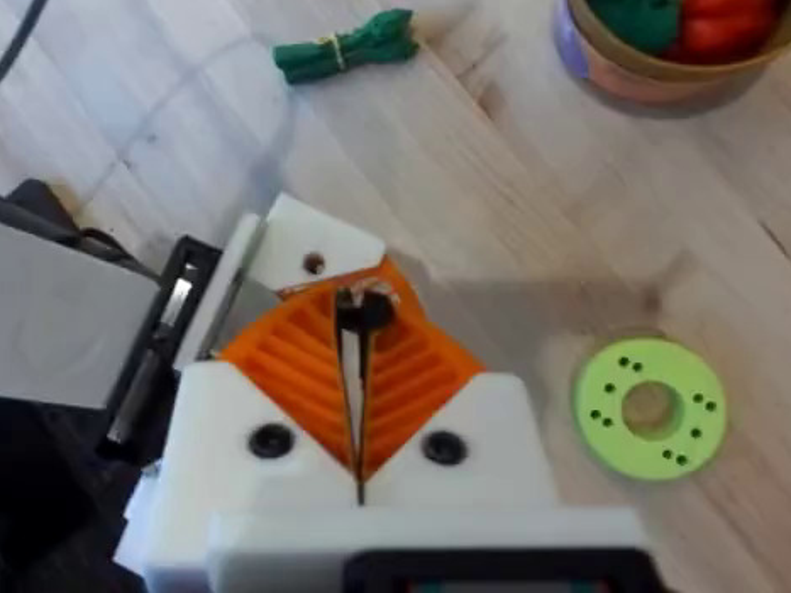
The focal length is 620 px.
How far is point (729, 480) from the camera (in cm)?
39.9
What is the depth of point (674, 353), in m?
0.39
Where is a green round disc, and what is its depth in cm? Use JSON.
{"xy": [663, 451], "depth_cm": 38.7}
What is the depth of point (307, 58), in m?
0.42
